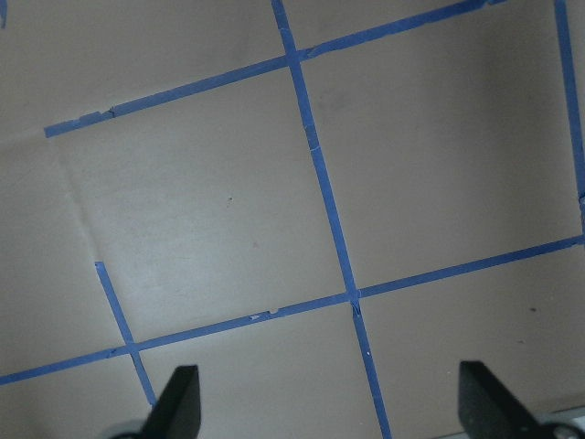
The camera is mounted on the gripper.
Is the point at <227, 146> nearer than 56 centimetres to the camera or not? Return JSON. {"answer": true}
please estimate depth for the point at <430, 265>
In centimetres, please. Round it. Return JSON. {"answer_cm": 43}
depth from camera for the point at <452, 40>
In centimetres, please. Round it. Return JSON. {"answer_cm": 38}
